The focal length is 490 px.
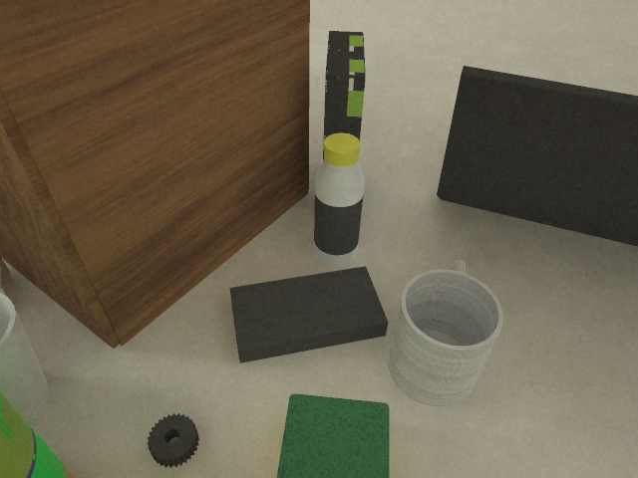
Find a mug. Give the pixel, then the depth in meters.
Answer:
(448, 321), 0.404 meters

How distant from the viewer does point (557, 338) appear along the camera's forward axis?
420 mm

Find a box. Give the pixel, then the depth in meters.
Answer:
[306,314], 0.407 meters

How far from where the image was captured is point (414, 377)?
1.175ft

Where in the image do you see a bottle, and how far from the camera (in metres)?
(338, 200), 0.418 metres

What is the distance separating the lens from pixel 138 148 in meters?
0.33

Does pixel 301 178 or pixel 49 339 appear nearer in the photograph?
pixel 49 339

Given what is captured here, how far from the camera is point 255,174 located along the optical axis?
45.6 cm

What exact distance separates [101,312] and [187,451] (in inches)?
4.93

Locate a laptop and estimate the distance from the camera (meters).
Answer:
[601,164], 0.400 meters

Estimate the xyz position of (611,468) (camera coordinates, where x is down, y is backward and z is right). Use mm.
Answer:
(163, -341, 207)

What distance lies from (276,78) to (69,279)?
0.758 ft

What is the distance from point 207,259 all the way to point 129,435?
162 mm

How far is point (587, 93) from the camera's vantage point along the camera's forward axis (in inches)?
13.19

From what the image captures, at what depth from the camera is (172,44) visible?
318 millimetres

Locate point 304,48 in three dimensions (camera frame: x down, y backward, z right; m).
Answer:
(-0.170, -0.433, -0.013)

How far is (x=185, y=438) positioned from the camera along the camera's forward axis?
339 millimetres

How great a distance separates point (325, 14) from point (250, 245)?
2.130 feet

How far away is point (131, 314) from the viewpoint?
398mm
